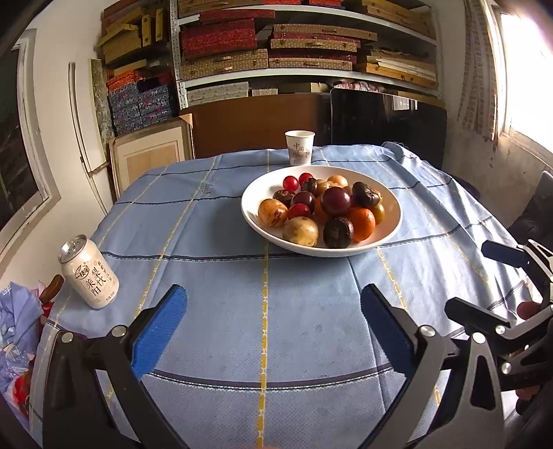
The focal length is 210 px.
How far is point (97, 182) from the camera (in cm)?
106.3
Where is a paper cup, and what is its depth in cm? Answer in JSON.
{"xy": [299, 147], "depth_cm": 47.7}
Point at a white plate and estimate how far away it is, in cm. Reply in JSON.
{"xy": [392, 225], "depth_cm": 26.9}
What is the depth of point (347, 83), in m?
1.109
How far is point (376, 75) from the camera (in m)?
1.006
